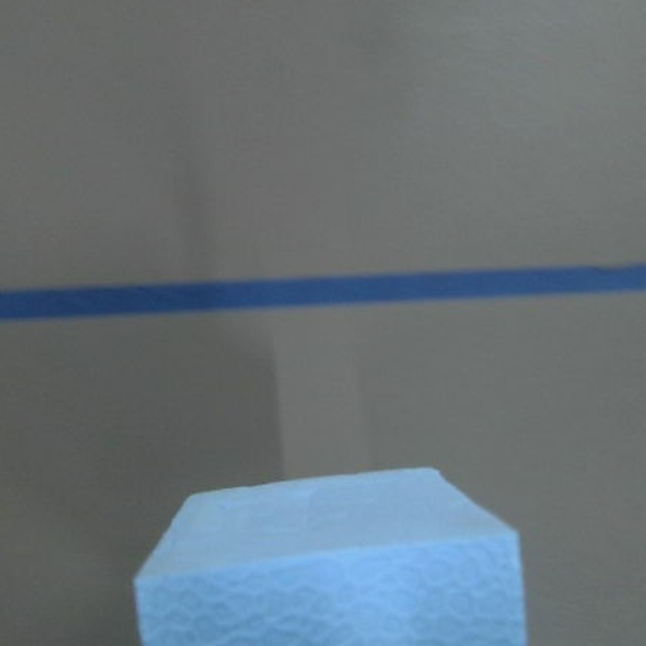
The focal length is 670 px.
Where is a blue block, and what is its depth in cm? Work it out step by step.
Position in the image: (380, 568)
Endpoints: (142, 568), (520, 568)
Size in pixels = 520 - 142 = 378 px
Actual size ~ 6.6 cm
Distance from the camera = focal length * actual size / size in pixels = 670 * 6.6 / 378 = 11.7 cm
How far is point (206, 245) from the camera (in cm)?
23.0
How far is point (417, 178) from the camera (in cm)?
23.6
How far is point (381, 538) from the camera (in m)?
0.120
